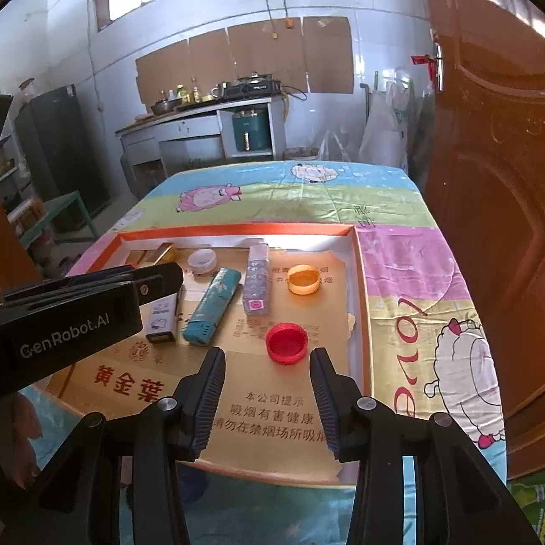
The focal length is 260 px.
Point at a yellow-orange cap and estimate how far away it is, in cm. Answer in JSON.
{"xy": [304, 280], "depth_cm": 23.2}
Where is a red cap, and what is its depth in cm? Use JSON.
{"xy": [287, 344], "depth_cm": 18.8}
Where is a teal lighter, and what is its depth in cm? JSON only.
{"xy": [211, 306], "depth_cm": 21.2}
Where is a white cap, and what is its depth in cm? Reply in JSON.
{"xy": [202, 260], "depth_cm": 26.9}
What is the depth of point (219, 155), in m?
1.75
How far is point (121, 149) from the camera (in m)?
2.04
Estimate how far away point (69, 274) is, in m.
0.31
